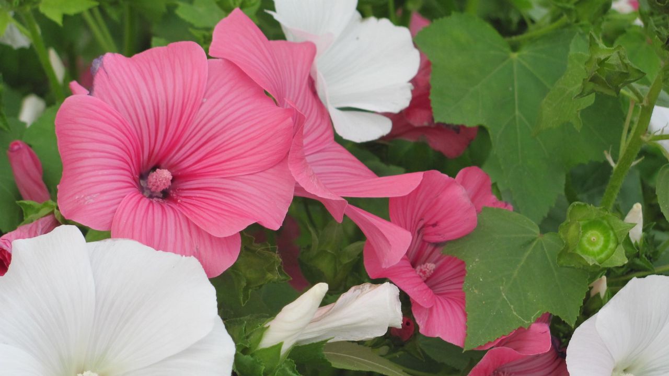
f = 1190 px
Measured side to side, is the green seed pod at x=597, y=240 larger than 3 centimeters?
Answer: No.
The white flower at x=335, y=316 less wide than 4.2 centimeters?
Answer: Yes.
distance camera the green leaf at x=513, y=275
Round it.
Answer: 38 centimeters.
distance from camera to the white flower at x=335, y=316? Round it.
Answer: 35 centimeters.
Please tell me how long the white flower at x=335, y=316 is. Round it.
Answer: 4 centimeters.
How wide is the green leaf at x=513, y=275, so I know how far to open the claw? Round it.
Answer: 4 centimeters.
